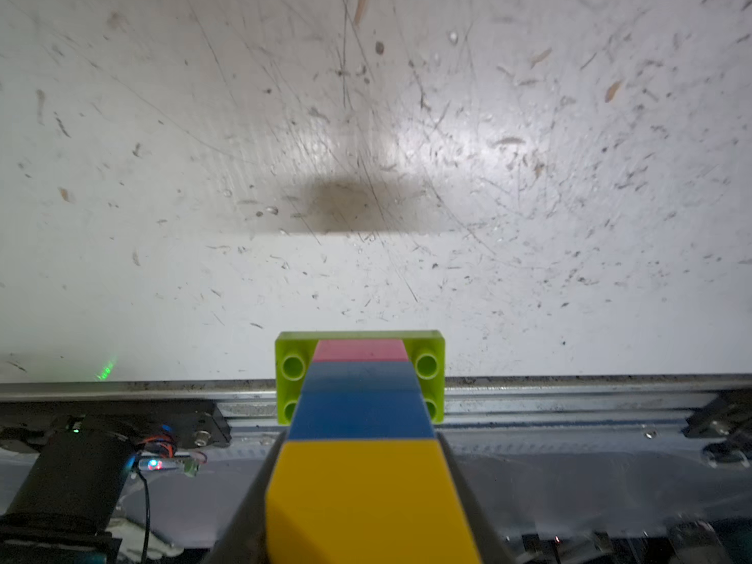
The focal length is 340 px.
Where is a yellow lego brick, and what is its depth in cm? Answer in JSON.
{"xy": [388, 516], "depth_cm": 5.7}
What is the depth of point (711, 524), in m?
0.577
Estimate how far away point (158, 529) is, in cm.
53.8
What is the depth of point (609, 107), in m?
0.127
